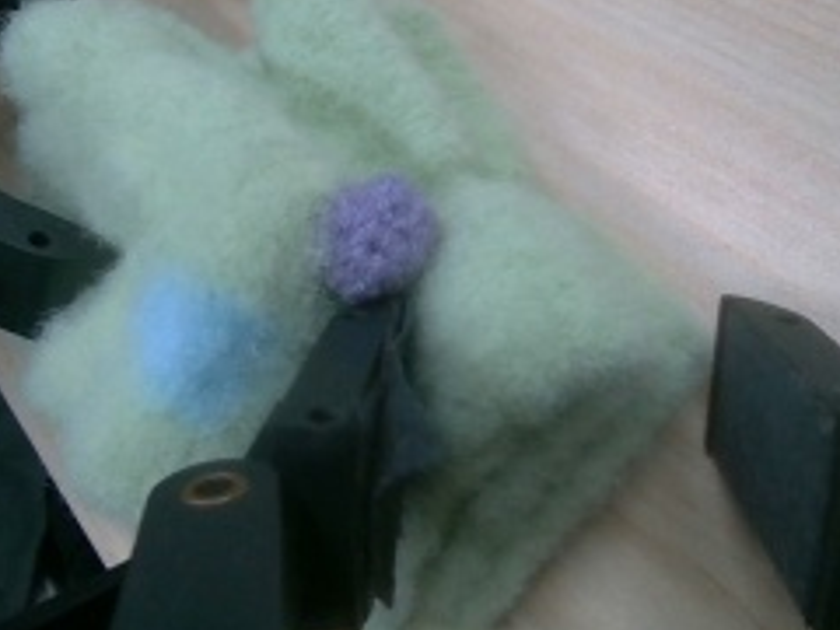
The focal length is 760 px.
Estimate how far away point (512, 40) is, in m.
0.146
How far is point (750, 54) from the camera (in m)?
0.126
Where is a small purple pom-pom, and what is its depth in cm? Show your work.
Location: (383, 229)
Endpoints: (325, 252), (436, 220)
Apparent size = sqrt((436 - 325)**2 + (252 - 220)**2) = 116 px
Real size ~ 1.4 cm
Distance from the camera = focal length * real size / apparent size = 760 * 1.4 / 116 = 9.2 cm
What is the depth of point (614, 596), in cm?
10.7
